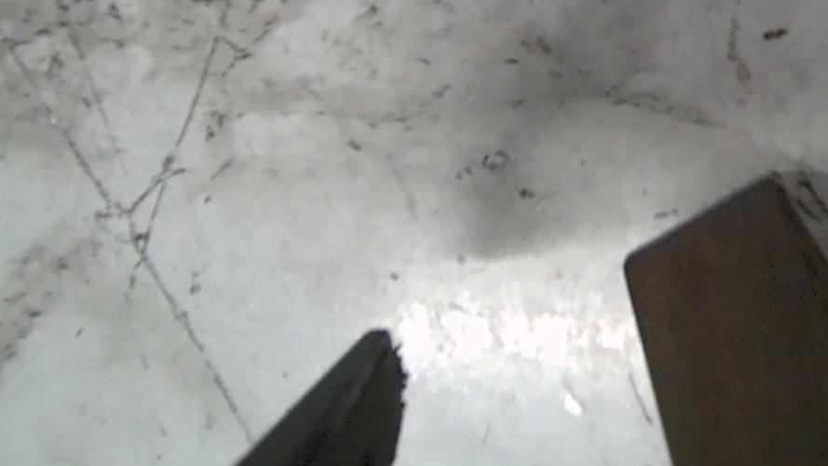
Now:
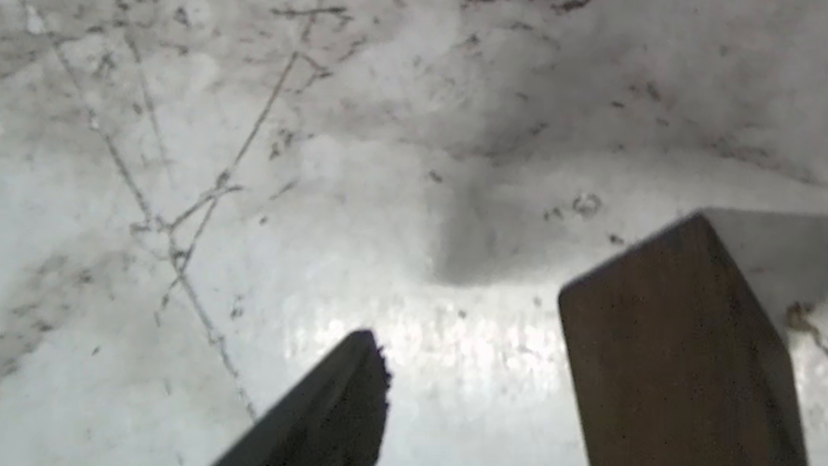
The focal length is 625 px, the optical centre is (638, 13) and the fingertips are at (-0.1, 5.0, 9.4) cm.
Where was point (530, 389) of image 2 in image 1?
[465, 346]
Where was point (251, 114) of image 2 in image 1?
[185, 99]
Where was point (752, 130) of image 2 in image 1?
[641, 75]
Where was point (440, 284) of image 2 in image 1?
[371, 249]
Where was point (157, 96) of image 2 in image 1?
[103, 89]
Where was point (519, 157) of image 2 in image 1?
[428, 121]
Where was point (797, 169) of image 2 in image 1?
[689, 110]
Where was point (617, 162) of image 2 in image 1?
[519, 118]
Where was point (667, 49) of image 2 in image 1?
[552, 2]
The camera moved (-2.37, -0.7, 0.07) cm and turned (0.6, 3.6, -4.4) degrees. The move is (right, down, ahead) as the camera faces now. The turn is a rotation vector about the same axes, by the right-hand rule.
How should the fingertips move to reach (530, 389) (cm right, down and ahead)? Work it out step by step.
Match in image 1: (465, 346)
Lens distortion: small
Corrected for the turn = (465, 346) rotated by (-0.6, -3.6, 4.4) degrees = (395, 345)
Shift in x = 395 − 530 = -135 px
Pixels from centre = 395 − 638 = -243 px
Depth = (focal length × move right − pixels from centre × move ahead) ÷ shift = (625 × (-2.37) − (-243) × 0.07) ÷ (-135) = (-1481.25 − (-17.01)) ÷ (-135) = -1464.24 ÷ (-135) = 10.8 cm
Right of the camera ≈ -1.9 cm
Down from the camera ≈ 6.1 cm
From the fingertips = (right, down, depth) − fingertips = (-1.9, 6.1, 10.8) − (-0.1, 5.0, 9.4) = (-1.8, 1.1, 1.4) cm
Is that point where the fingertips would close? maybe
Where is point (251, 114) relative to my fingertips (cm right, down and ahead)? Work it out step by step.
Match in image 1: (185, 99)
Lens distortion: small
Corrected for the turn = (185, 99) rotated by (-0.6, -3.6, 4.4) degrees = (116, 72)
Shift in x = 116 − 251 = -135 px
Pixels from centre = 116 − 638 = -522 px
Depth = (focal length × move right − pixels from centre × move ahead) ÷ shift = (625 × (-2.37) − (-522) × 0.07) ÷ (-135) = (-1481.25 − (-36.54)) ÷ (-135) = -1444.71 ÷ (-135) = 10.7 cm
Right of the camera = (x − centre x) × depth ÷ focal length = (251 − 638) × 10.7 ÷ 625 = -6.6 cm
Down from the camera = (y − centre y) × depth ÷ focal length = (114 − 13) × 10.7 ÷ 625 = 1.7 cm
From the fingertips = (right, down, depth) − fingertips = (-6.6, 1.7, 10.7) − (-0.1, 5.0, 9.4) = (-6.5, -3.3, 1.3) cm
Is that point where the fingertips would close? no
